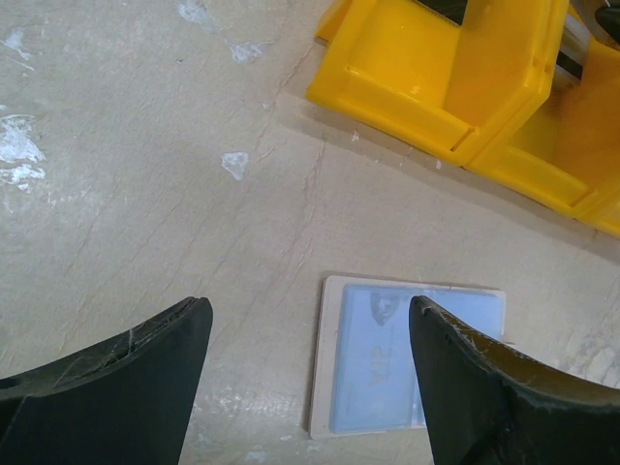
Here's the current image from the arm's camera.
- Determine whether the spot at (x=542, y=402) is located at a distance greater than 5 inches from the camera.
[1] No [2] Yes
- 1
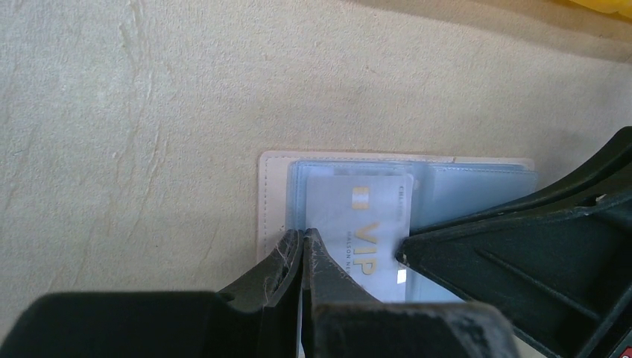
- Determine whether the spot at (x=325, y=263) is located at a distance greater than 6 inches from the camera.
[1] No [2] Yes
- 1
